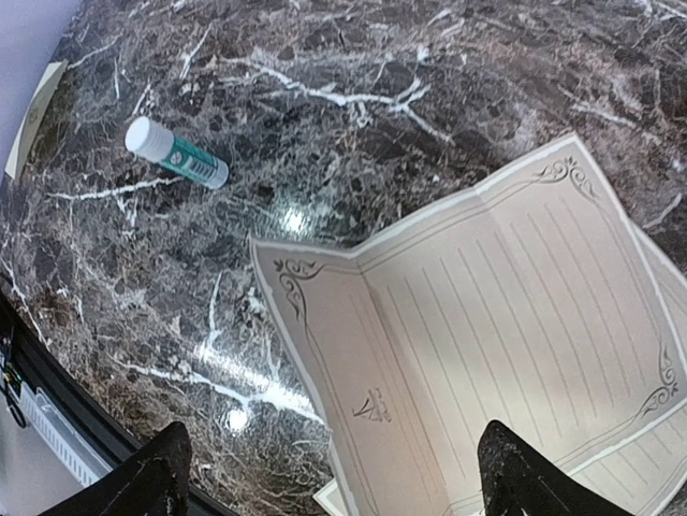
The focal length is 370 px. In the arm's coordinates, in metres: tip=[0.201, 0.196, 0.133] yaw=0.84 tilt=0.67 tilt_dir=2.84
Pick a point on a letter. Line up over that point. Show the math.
Letter: at (505, 312)
Going straight down, the gripper lands at: (397, 379)
Error right in the image ≈ 0.063 m
Error up in the image ≈ 0.036 m
Image right, in the arm's axes = (cos(yaw), sin(yaw)) = (cos(0.84), sin(0.84)) = (0.667, 0.745)
Image up, in the arm's axes = (-sin(yaw), cos(yaw)) = (-0.745, 0.667)
Move = error right * image right + error up * image up = 0.063 * (0.667, 0.745) + 0.036 * (-0.745, 0.667) = (0.015, 0.071) m
New position = tip + move = (0.201, 0.196) + (0.015, 0.071) = (0.216, 0.267) m
Distance to move = sqrt(0.015^2 + 0.071^2) = 0.073 m
Lined up already (within 0.02 m)? 0.073 >= 0.02, so no
